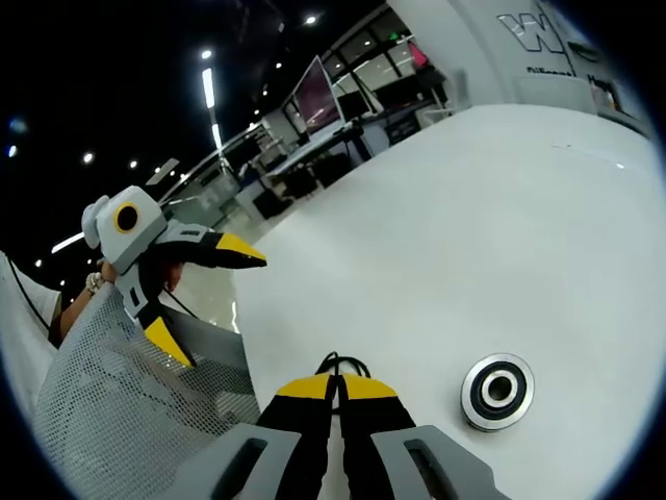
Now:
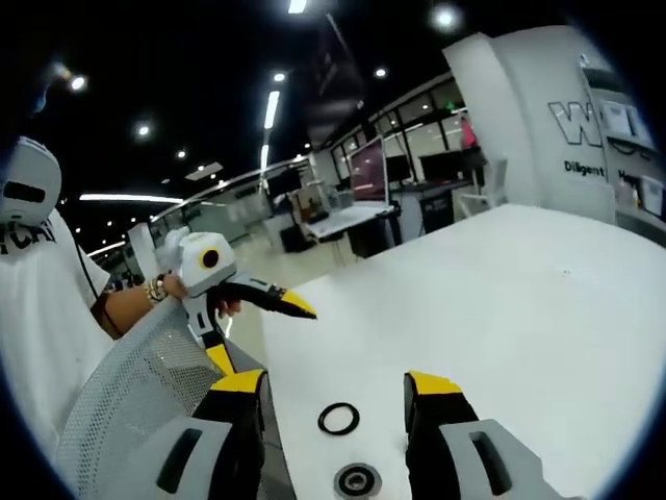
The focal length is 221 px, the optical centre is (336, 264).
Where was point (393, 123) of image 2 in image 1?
[339, 66]
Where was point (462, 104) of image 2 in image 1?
[407, 32]
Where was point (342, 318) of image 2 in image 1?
[316, 247]
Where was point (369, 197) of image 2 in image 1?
[324, 123]
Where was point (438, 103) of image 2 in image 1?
[380, 36]
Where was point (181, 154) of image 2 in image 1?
[133, 164]
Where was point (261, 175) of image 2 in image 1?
[220, 155]
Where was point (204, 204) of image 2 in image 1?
[173, 203]
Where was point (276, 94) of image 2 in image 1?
[208, 71]
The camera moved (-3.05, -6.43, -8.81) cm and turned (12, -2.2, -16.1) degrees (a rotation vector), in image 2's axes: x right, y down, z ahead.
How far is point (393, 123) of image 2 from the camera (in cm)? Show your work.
In image 1: (339, 66)
Lens distortion: too large to triangulate
Estimated depth ≈ 341.7 cm
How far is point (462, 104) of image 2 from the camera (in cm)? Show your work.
In image 1: (407, 32)
Lens distortion: too large to triangulate
Estimated depth ≈ 208.7 cm
